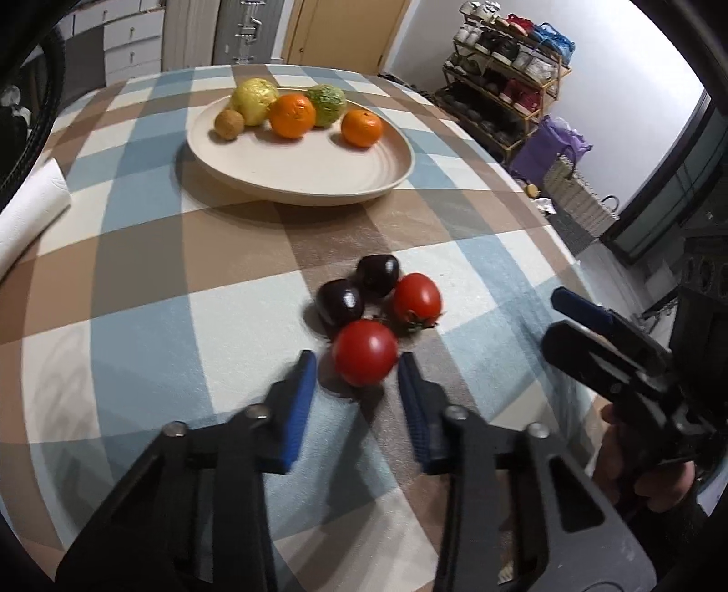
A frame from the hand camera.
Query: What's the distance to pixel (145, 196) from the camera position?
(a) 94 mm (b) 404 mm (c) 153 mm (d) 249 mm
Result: c
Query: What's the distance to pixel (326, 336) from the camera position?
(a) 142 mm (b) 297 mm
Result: a
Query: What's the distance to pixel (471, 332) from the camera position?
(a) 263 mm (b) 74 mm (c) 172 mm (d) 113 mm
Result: c
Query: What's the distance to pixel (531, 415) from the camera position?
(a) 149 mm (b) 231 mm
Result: a
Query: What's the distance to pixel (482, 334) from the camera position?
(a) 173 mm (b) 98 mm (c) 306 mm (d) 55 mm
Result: a
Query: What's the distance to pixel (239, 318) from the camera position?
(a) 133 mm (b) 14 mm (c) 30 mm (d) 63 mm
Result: a
